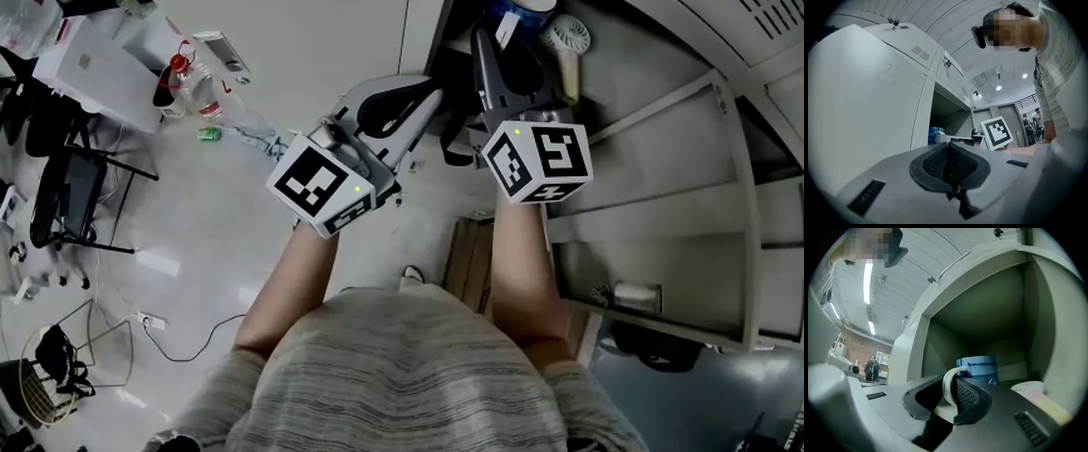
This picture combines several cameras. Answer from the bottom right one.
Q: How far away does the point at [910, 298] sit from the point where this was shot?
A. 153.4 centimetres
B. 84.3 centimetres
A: A
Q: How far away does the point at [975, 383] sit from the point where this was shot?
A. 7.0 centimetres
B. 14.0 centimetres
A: A
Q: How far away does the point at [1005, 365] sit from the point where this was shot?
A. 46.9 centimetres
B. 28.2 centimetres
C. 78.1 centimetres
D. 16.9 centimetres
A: B
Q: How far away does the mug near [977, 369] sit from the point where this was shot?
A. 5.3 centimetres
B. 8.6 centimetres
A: B
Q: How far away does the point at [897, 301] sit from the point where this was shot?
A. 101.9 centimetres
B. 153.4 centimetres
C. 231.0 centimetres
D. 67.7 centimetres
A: B
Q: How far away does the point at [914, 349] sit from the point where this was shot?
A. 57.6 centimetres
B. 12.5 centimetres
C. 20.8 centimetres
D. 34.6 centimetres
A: B
